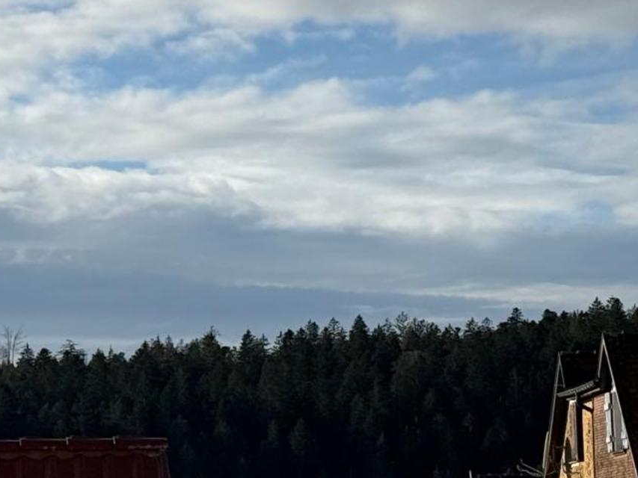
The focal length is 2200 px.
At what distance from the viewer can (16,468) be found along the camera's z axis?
15.5 m

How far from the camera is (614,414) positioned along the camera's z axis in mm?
50810

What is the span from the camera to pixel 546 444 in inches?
2340

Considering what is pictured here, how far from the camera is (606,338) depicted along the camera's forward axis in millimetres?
50211

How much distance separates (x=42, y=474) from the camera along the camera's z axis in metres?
15.4

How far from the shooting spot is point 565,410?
56565 millimetres

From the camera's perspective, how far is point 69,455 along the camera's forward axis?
1553cm

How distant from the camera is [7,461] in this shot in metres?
15.5

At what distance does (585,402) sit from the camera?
53797mm
